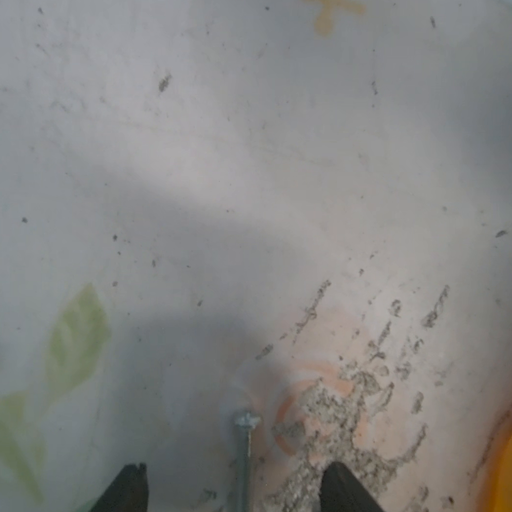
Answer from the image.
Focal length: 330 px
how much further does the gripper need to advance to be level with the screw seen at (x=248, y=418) About 0.5 inches along the axis.
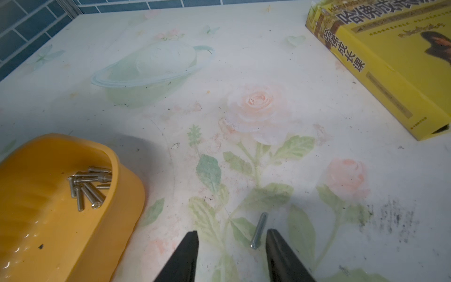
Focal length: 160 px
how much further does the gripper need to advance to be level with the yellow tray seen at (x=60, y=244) About 2.3 inches along the axis.
